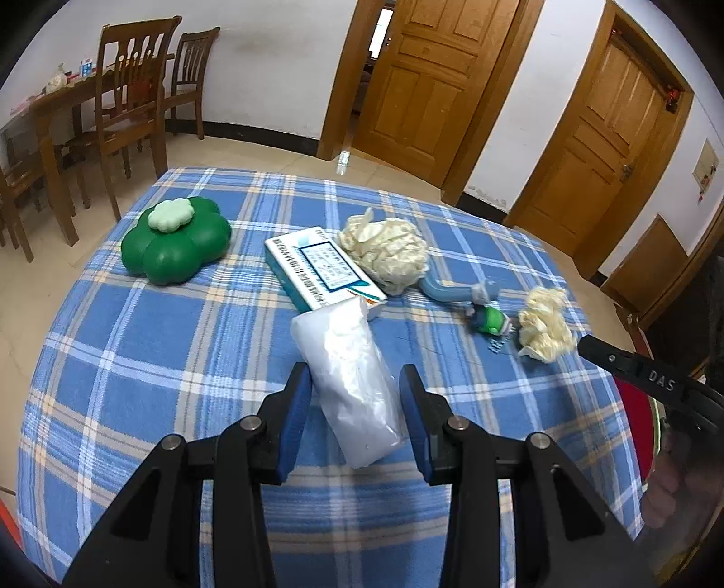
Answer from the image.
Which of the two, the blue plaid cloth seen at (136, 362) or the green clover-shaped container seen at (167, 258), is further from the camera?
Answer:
green clover-shaped container
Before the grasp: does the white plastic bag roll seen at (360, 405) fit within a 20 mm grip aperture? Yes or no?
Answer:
No
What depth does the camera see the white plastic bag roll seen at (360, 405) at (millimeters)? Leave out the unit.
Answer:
97
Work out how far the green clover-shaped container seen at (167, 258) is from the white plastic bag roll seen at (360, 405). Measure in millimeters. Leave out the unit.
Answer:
159
